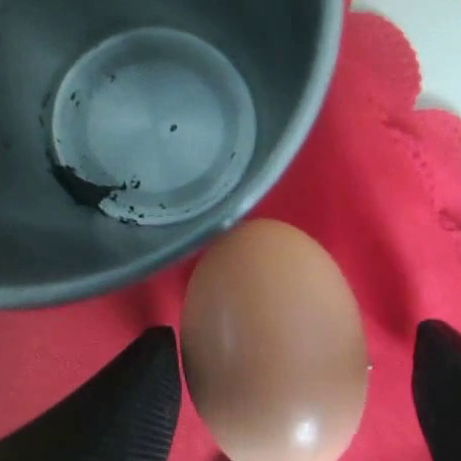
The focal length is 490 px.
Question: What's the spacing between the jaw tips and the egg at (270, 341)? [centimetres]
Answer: 2.5

